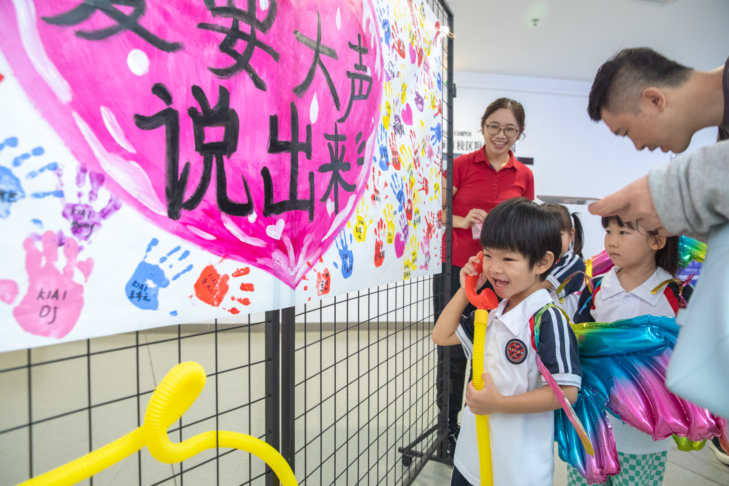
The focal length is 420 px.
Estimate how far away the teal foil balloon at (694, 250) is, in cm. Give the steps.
Edges: (684, 236), (684, 268)
Physical span ≈ 11.2 cm
Span in the image = 268 − 236 = 32 px
Distance from the camera = focal length × physical span / span in the image = 420 × 11.2 / 32 = 147.0 cm
